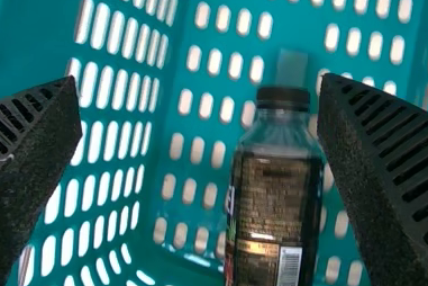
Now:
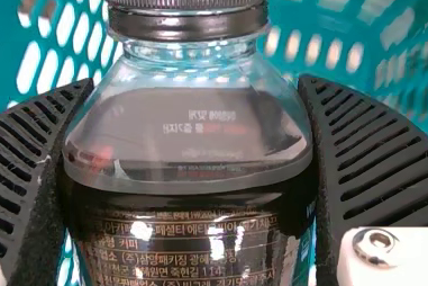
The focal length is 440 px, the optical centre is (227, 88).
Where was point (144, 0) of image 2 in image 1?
moved
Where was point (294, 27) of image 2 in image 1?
out of view
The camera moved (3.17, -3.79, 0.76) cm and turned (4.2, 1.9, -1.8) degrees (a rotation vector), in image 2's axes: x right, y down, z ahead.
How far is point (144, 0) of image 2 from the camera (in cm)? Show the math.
In image 1: it moved, so can't triangulate
Estimated depth ≈ 9.1 cm
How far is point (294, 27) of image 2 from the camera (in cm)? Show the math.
In image 1: out of view, so can't triangulate
Estimated depth ≈ 30.8 cm
